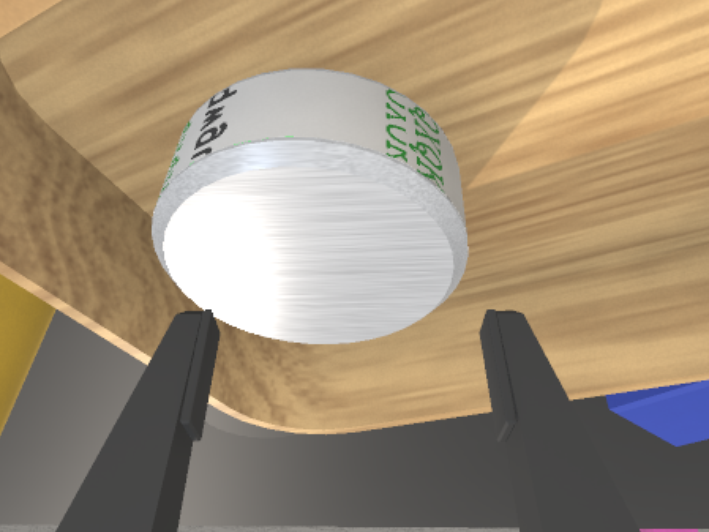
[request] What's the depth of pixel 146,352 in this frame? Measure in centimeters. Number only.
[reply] 17.0
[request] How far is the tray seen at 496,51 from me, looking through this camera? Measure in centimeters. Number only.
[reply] 13.4
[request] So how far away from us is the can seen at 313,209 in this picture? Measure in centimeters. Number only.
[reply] 13.0
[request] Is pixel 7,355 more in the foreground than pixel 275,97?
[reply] nope
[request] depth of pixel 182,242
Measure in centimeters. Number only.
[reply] 14.1
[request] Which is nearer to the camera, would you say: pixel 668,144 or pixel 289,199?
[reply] pixel 289,199
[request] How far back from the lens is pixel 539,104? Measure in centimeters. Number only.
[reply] 14.6
